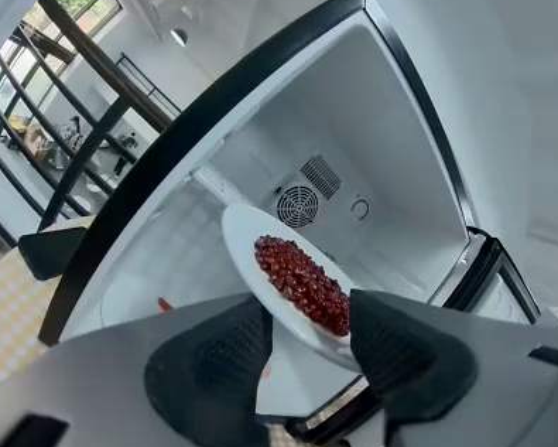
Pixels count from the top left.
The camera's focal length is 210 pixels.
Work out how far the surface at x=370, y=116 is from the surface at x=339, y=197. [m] about 0.207m
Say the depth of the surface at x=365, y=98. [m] about 0.197m
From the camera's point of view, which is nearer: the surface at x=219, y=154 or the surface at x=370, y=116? the surface at x=370, y=116
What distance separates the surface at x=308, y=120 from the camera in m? about 0.333m
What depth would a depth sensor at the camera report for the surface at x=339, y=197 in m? about 0.410m
